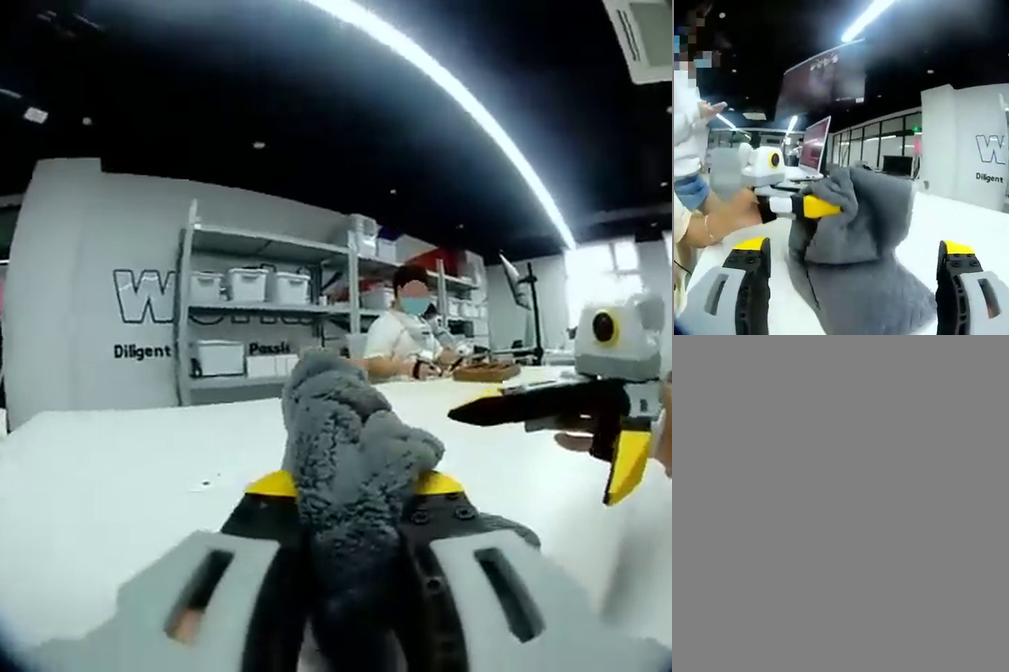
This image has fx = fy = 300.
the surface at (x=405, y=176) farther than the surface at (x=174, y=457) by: 2.45 metres
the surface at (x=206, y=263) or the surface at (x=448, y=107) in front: The surface at (x=448, y=107)
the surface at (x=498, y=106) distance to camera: 1.66 metres
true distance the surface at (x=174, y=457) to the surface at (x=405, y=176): 3.32 metres
